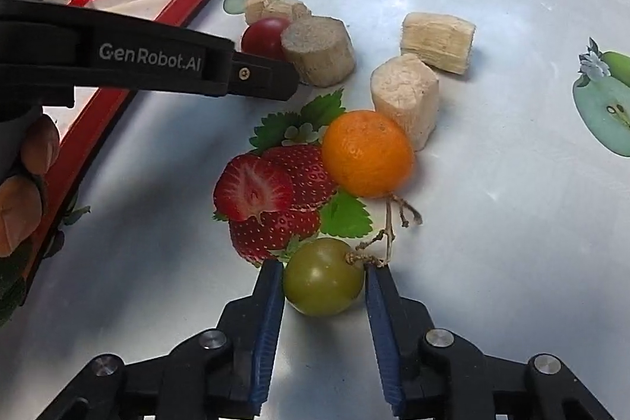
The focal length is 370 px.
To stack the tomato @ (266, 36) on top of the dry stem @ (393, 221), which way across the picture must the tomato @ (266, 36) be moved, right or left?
right
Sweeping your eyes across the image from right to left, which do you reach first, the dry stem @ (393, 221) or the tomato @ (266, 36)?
the dry stem
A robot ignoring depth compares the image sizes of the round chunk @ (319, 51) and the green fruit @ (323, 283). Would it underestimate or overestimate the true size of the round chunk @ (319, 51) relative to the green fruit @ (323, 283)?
underestimate
